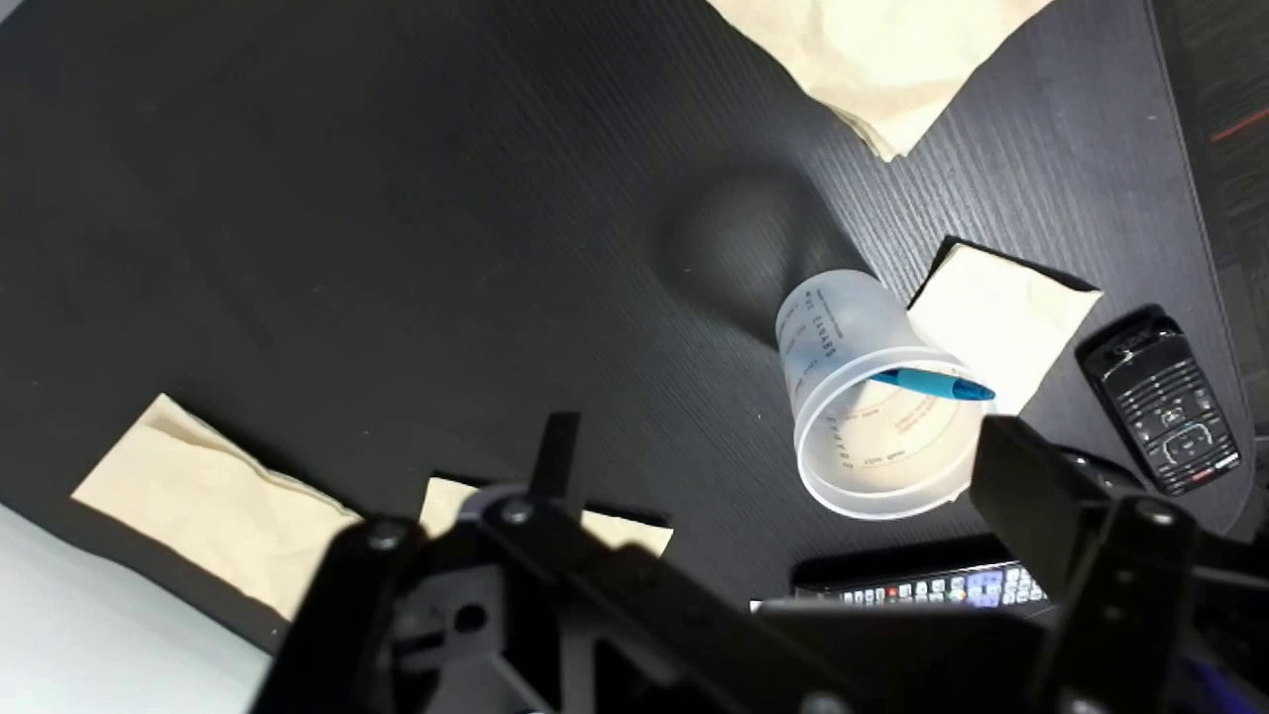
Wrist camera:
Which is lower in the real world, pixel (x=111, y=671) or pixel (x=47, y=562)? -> pixel (x=47, y=562)
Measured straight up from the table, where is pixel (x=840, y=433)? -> around 5.8 cm
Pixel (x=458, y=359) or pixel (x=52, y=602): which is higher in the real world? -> pixel (x=52, y=602)
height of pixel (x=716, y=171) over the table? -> around 0.0 cm
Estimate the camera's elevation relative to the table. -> around 35.9 cm
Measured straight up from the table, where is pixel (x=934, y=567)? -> around 1.7 cm
